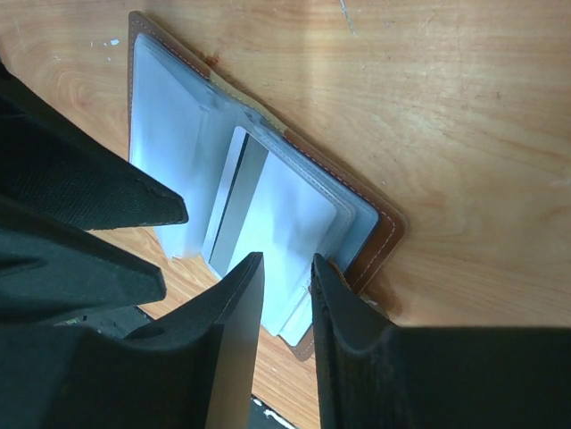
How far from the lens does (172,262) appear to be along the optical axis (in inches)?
10.24

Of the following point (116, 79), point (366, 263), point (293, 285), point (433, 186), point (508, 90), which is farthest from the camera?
point (116, 79)

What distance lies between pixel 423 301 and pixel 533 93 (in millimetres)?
78

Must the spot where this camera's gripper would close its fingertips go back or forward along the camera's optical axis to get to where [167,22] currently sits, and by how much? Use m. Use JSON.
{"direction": "forward", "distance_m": 0.024}

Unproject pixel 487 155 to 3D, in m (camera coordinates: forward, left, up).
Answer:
(0.105, -0.057, 0.017)

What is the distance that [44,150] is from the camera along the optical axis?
0.139m

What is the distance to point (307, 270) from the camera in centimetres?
15.8

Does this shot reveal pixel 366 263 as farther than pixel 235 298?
Yes

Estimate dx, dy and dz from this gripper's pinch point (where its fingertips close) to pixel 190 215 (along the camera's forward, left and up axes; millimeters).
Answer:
(39, 46, 18)

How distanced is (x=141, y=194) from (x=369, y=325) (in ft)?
0.356

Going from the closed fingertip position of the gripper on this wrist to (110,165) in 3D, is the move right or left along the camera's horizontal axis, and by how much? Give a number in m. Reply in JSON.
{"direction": "left", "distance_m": 0.065}

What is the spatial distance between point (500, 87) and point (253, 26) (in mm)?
89

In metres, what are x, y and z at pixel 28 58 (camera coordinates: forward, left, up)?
(0.289, 0.190, 0.116)

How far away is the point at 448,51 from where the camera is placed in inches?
4.03

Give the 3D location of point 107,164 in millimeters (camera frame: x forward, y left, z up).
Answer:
(144, 66, 18)

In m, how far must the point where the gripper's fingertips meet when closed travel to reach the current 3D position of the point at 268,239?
0.019

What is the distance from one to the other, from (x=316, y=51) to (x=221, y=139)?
2.15 inches

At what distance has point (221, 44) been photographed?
0.156 m

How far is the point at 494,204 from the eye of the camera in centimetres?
10.9

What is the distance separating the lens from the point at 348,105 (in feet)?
0.422

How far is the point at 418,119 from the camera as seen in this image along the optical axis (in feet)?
0.376

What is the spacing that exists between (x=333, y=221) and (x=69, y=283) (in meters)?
0.088

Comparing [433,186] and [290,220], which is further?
[290,220]

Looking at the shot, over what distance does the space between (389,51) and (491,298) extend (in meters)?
0.084

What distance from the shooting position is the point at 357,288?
0.492 ft

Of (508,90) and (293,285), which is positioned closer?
(508,90)

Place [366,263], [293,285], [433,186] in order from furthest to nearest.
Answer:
[293,285] → [366,263] → [433,186]
